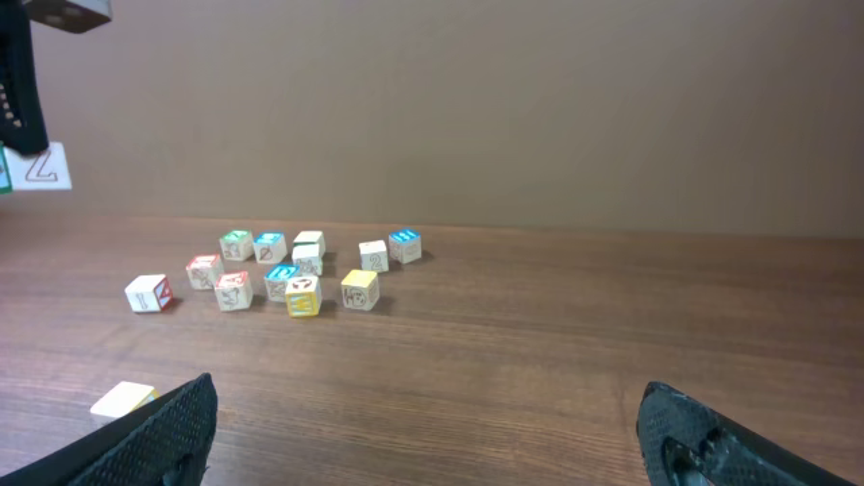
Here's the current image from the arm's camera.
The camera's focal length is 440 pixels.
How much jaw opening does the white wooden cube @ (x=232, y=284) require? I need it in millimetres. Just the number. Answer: 36
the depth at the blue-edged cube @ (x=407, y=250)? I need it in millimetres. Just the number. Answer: 538
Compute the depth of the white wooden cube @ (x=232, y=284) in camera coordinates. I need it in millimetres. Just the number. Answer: 460
